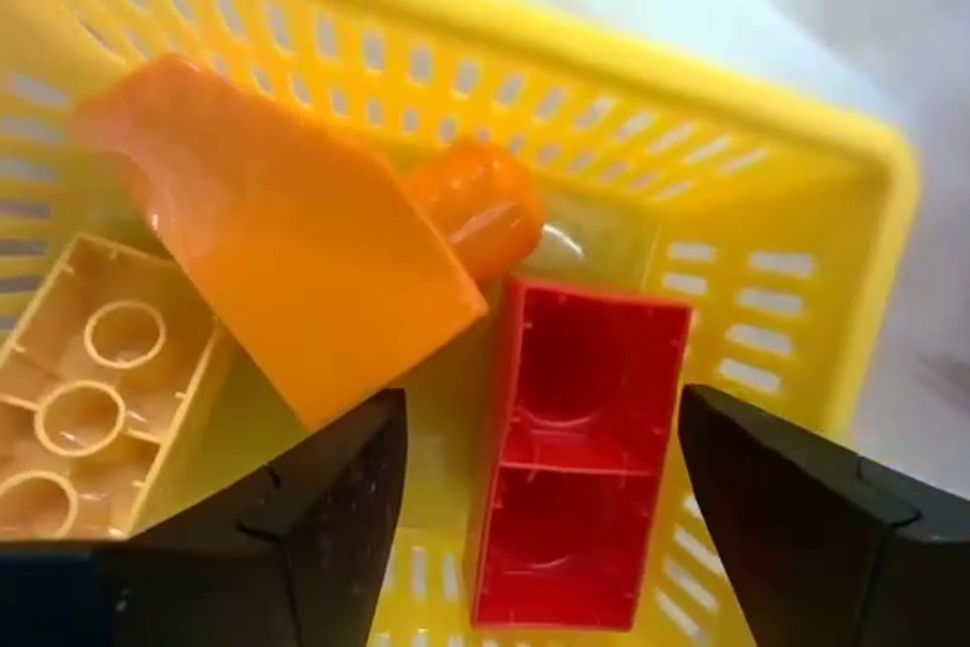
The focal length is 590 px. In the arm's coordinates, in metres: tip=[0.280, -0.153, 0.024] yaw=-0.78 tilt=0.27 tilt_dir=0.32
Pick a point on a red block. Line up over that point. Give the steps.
Red block: pixel (590, 347)
Going straight down, the gripper lands at: (551, 411)
Offset right in the image ~ 0.007 m
Offset up in the image ~ 0.013 m
Image right, in the arm's axes = (cos(yaw), sin(yaw)) = (cos(-0.78), sin(-0.78)) = (0.711, -0.703)
Image up, in the arm's axes = (-sin(yaw), cos(yaw)) = (0.703, 0.711)
Move = offset right * image right + offset up * image up = 0.007 * (0.711, -0.703) + 0.013 * (0.703, 0.711) = (0.014, 0.004) m
Target = tip + move = (0.280, -0.153) + (0.014, 0.004) = (0.294, -0.149) m
Distance to move = sqrt(0.014**2 + 0.004**2) = 0.015 m
Already lined up (within 0.02 m)? 0.015 < 0.02, so yes
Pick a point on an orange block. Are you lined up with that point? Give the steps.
Orange block: pixel (318, 261)
Going straight down, the gripper lands at: (551, 411)
Offset right in the image ~ -0.042 m
Offset up in the image ~ 0.029 m
Image right, in the arm's axes = (cos(yaw), sin(yaw)) = (cos(-0.78), sin(-0.78)) = (0.711, -0.703)
Image up, in the arm's axes = (-sin(yaw), cos(yaw)) = (0.703, 0.711)
Move = offset right * image right + offset up * image up = -0.042 * (0.711, -0.703) + 0.029 * (0.703, 0.711) = (-0.009, 0.050) m
Target = tip + move = (0.280, -0.153) + (-0.009, 0.050) = (0.271, -0.103) m
Distance to move = sqrt((-0.009)**2 + 0.050**2) = 0.051 m
Lined up (within 0.02 m)? 0.051 >= 0.02, so no
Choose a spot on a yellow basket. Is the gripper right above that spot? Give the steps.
Yellow basket: pixel (730, 191)
Going straight down, the gripper lands at: (551, 411)
Offset right in the image ~ 0.036 m
Offset up in the image ~ 0.043 m
Image right, in the arm's axes = (cos(yaw), sin(yaw)) = (cos(-0.78), sin(-0.78)) = (0.711, -0.703)
Image up, in the arm's axes = (-sin(yaw), cos(yaw)) = (0.703, 0.711)
Move = offset right * image right + offset up * image up = 0.036 * (0.711, -0.703) + 0.043 * (0.703, 0.711) = (0.056, 0.005) m
Target = tip + move = (0.280, -0.153) + (0.056, 0.005) = (0.336, -0.148) m
Distance to move = sqrt(0.056**2 + 0.005**2) = 0.056 m
Lined up (within 0.02 m)? 0.056 >= 0.02, so no
